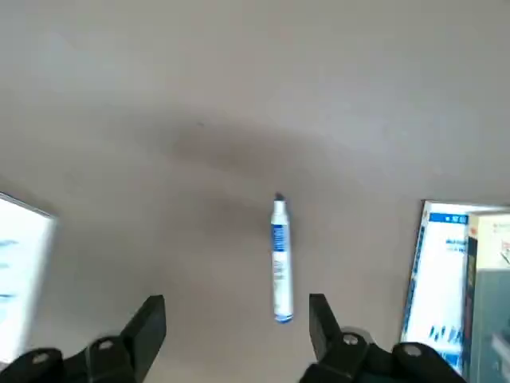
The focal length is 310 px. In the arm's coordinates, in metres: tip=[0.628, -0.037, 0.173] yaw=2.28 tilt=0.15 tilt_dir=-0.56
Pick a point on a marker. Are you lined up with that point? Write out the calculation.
Marker: at (282, 269)
Going straight down, the gripper lands at: (270, 221)
Error right in the image ≈ 0.012 m
Error up in the image ≈ -0.049 m
Image right, in the arm's axes = (cos(yaw), sin(yaw)) = (cos(2.28), sin(2.28)) = (-0.651, 0.759)
Image up, in the arm's axes = (-sin(yaw), cos(yaw)) = (-0.759, -0.651)
Move = error right · image right + error up · image up = 0.012 · (-0.651, 0.759) + (-0.049) · (-0.759, -0.651) = (0.029, 0.041) m
Target = tip + move = (0.628, -0.037) + (0.029, 0.041) = (0.657, 0.004) m
Length of the move = √(0.029² + 0.041²) = 0.050 m
Lined up (within 0.02 m)? 0.050 ≥ 0.02, so no
